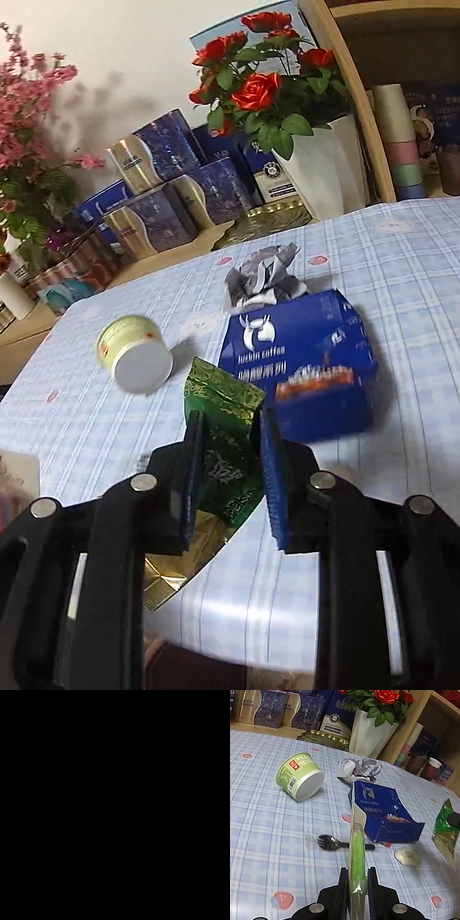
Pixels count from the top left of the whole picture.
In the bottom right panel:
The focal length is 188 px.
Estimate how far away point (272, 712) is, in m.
0.627
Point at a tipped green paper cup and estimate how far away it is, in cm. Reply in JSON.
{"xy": [300, 775], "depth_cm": 30.2}
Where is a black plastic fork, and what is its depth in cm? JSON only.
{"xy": [334, 843], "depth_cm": 30.1}
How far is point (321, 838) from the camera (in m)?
0.294
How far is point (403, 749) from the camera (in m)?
0.722
